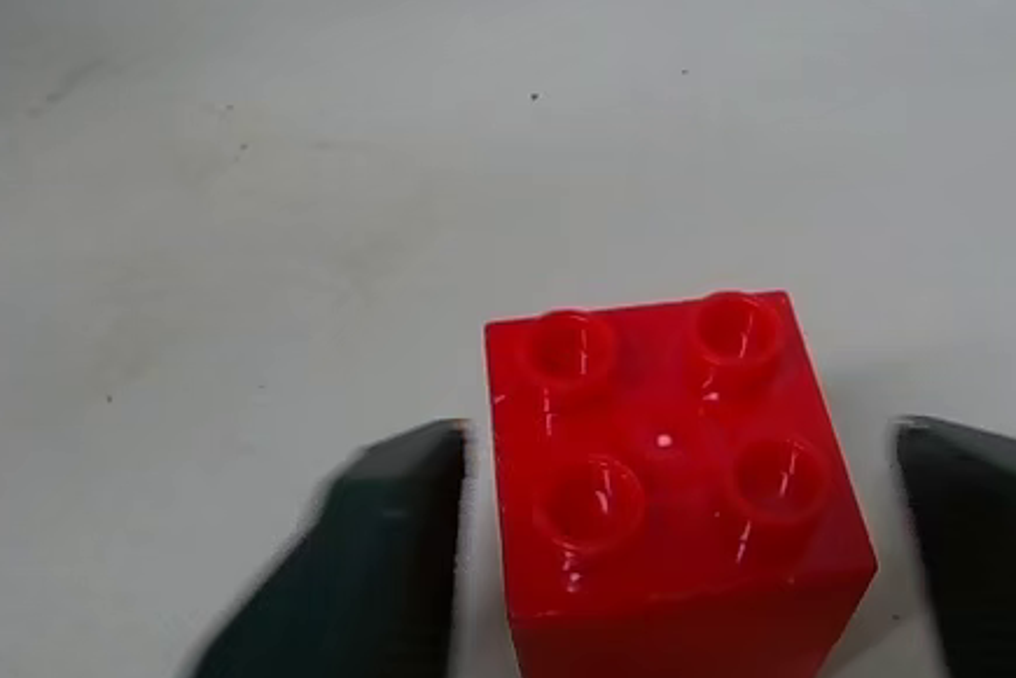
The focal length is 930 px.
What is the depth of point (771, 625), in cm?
9.0
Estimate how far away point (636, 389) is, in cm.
9.5
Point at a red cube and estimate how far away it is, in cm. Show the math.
Location: (687, 548)
Edge pixels: (500, 532), (849, 481)
Apparent size = sqrt((849 - 500)**2 + (532 - 481)**2) = 353 px
True size ~ 3.5 cm
Distance = focal length * true size / apparent size = 930 * 3.5 / 353 = 9.2 cm
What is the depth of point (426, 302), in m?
0.139
